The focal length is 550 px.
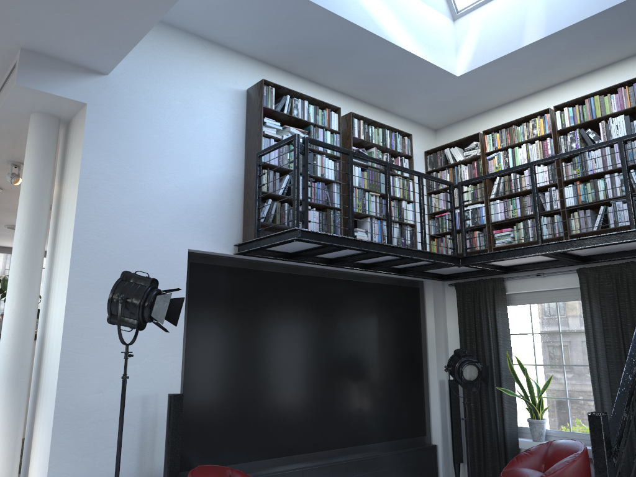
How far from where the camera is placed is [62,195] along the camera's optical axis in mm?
4677

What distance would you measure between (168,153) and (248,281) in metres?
1.43

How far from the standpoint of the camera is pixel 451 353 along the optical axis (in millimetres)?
6894

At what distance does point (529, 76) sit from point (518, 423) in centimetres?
391

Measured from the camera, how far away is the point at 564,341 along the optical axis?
5.98 metres

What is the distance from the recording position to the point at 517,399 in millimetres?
6280

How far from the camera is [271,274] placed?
5.54 meters

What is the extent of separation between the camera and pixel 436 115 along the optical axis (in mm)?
7167

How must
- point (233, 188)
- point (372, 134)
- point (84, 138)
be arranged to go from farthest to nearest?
point (372, 134)
point (233, 188)
point (84, 138)

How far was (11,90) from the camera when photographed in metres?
4.30

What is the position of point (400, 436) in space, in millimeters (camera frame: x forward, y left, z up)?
(6270, -945, -2512)

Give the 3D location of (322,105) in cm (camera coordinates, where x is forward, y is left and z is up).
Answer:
(598, -5, 120)

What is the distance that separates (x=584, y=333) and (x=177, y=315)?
4.30m

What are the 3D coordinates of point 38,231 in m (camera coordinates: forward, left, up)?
(4.49, 2.28, -0.12)

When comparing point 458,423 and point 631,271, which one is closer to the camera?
point 631,271

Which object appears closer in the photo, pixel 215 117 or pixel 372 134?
pixel 215 117

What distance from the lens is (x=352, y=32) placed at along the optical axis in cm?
531

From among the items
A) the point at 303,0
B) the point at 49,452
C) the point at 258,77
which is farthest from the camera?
the point at 258,77

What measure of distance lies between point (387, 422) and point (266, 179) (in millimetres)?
3087

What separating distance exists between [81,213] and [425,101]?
13.9ft

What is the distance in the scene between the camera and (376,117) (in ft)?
22.6

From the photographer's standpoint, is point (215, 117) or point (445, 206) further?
point (445, 206)

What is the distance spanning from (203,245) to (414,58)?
2.92 meters
